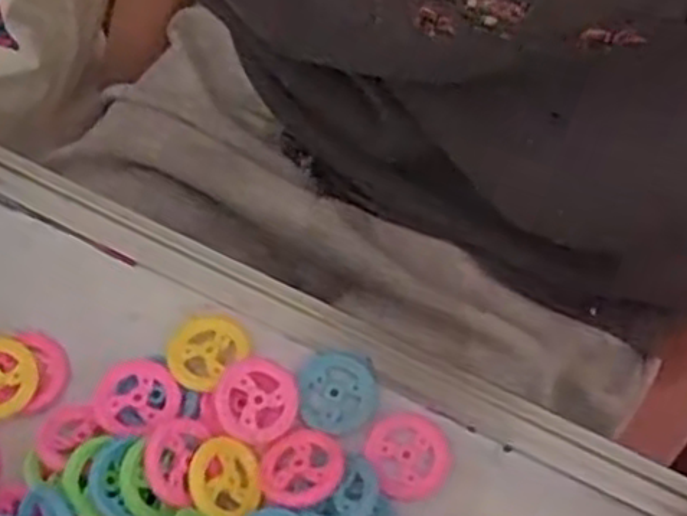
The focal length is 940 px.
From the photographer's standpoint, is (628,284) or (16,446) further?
(628,284)

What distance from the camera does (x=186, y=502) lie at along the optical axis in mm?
309

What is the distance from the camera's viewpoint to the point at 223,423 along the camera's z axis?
1.073ft

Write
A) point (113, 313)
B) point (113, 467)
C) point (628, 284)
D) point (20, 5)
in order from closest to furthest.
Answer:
point (113, 467) → point (113, 313) → point (628, 284) → point (20, 5)

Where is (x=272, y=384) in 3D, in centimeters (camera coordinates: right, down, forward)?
(-2.5, 4.5, 33.4)

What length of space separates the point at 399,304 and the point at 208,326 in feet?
0.385

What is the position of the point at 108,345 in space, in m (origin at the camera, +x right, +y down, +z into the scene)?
(-0.091, 0.034, 0.363)

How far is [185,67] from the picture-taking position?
513 millimetres

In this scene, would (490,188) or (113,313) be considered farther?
(490,188)

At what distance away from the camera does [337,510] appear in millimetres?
318

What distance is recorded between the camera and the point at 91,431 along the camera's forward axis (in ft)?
1.083

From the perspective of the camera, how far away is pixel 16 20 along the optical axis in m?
0.510

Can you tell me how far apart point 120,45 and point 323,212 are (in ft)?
0.656

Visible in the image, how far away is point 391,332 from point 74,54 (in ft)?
0.853

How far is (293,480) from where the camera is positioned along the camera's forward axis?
1.060 ft

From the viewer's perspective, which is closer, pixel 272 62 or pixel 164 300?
pixel 164 300

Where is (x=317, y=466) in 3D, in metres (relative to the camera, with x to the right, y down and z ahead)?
(-0.009, 0.072, 0.324)

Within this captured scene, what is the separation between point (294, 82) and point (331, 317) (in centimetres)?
12.4

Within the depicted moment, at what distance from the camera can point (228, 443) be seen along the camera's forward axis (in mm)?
324

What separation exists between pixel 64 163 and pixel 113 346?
0.163 metres

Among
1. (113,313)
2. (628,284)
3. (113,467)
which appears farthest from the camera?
(628,284)

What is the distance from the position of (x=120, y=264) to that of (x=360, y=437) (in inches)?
4.65

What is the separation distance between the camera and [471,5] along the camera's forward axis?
0.325 metres
